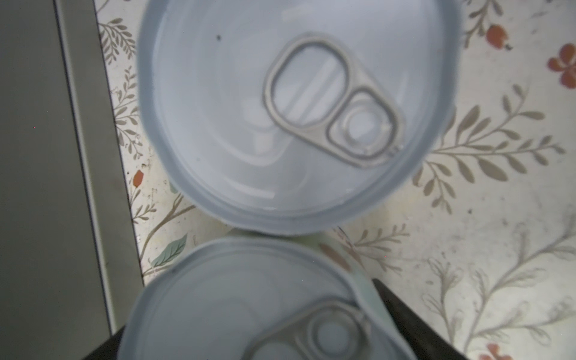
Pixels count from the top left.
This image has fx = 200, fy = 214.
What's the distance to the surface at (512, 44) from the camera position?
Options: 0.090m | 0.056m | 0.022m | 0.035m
0.090m
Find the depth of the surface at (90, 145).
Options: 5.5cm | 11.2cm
11.2cm
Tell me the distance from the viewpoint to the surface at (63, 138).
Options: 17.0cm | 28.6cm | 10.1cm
10.1cm
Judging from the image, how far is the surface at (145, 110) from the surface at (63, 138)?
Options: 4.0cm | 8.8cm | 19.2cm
8.8cm
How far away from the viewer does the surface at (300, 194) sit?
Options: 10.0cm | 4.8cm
4.8cm
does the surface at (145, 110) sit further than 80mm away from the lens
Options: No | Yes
No
